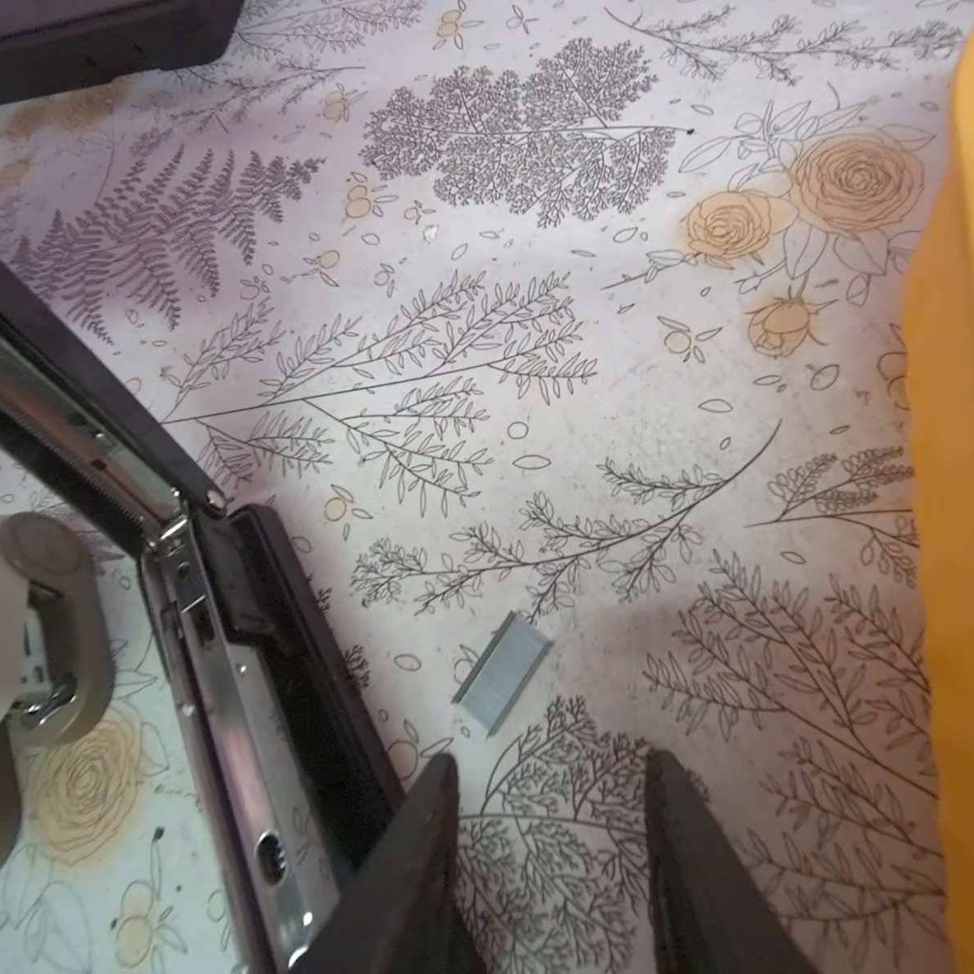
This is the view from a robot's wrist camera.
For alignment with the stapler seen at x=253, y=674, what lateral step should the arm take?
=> 7cm to the left
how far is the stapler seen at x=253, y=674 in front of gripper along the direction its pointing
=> 4cm
